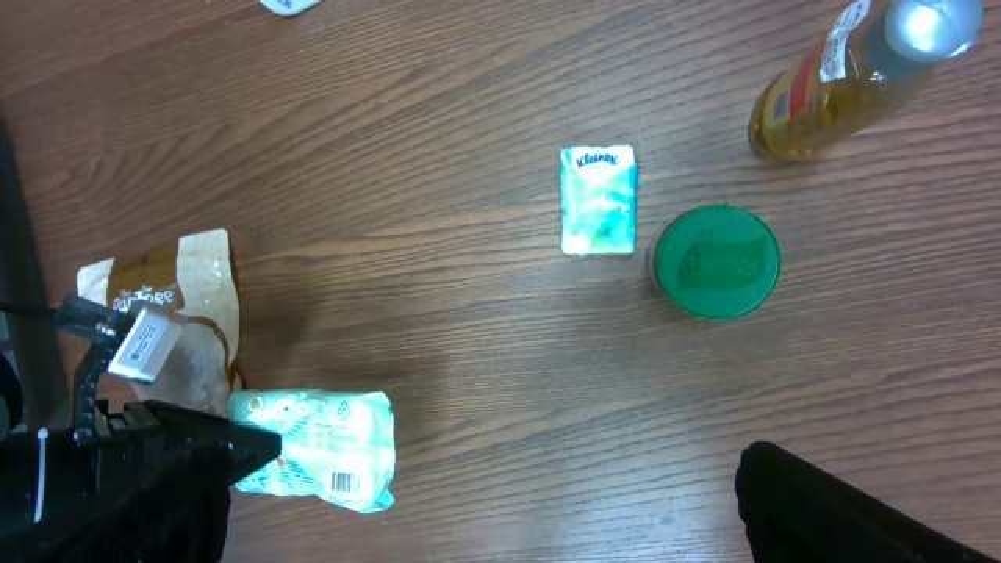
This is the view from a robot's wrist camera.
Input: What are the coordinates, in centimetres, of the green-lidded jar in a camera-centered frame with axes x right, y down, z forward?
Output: [12.2, -1.3, 28.3]
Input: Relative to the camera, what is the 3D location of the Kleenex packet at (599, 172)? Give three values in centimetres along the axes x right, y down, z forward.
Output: [7.1, -7.3, 34.9]
